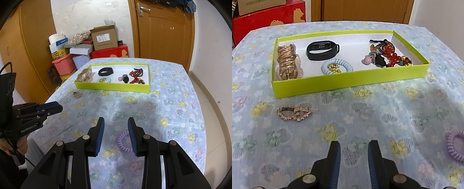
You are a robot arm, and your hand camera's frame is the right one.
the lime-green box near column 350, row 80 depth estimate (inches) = 11
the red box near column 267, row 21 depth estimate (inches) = 28
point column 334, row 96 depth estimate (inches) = 10
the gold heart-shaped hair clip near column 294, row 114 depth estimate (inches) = 9
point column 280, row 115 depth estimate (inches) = 9
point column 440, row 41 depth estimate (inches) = 19
